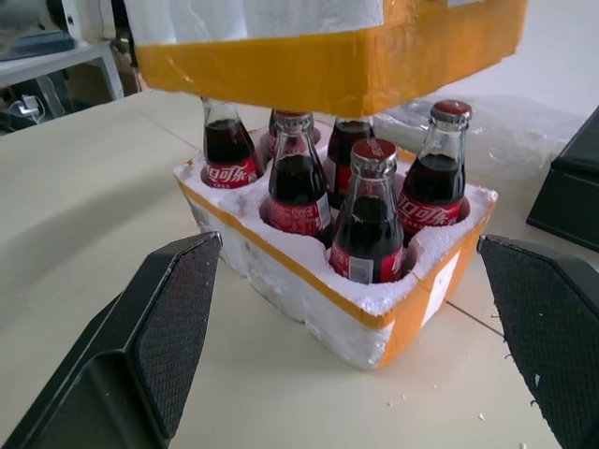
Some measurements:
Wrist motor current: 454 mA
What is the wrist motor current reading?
454 mA
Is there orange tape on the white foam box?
Yes, the foam box has orange tape on it.
Depth reading at pixel (367, 402), in mm? Number only.
280
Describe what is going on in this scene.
Several glass bottles of dark cola with red labels stand in a white foam box edged with orange tape, on a pale tabletop. A matching foam piece is held above them, partly hiding the bottles at the back. Two black gripper fingers reach in from the left and right.
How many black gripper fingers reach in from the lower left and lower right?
Two fingers.
Tell me the distance from the viewpoint to pixel (139, 396). Answer in mm. Number only.
60
